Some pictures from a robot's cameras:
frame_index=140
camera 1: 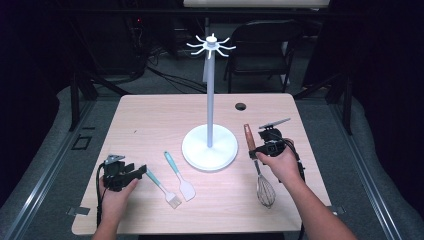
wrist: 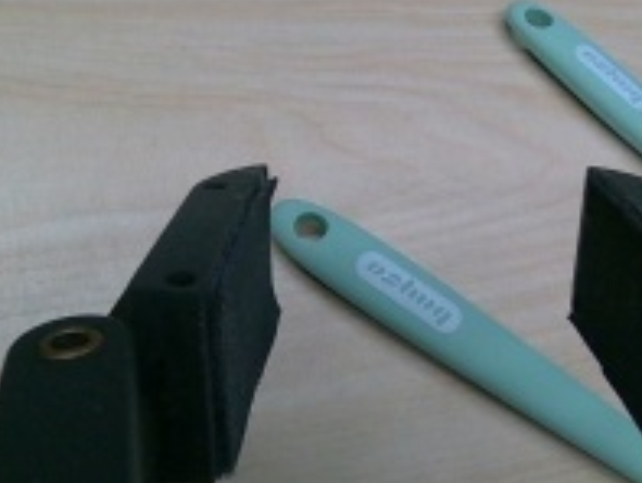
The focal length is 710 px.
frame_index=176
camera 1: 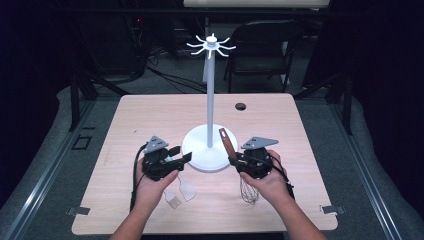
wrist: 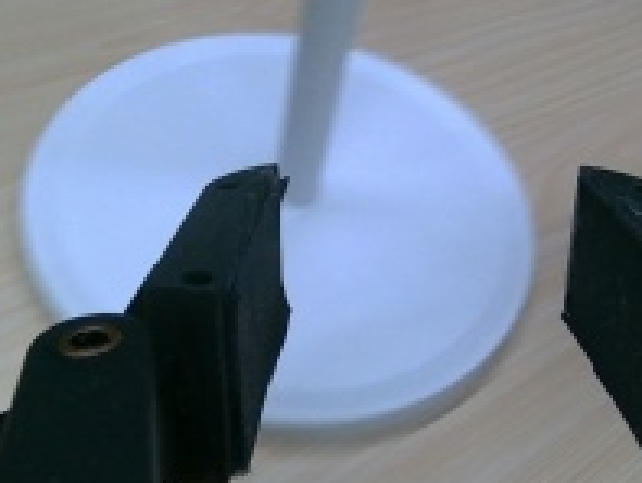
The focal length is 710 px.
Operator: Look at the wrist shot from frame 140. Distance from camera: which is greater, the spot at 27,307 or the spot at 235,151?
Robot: The spot at 235,151
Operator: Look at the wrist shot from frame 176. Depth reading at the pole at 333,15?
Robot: 22.8 centimetres
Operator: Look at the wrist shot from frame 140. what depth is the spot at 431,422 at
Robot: 14.1 centimetres
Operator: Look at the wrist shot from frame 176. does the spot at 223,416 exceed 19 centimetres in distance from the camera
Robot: No
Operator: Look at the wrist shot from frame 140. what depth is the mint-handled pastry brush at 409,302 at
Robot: 14.5 centimetres
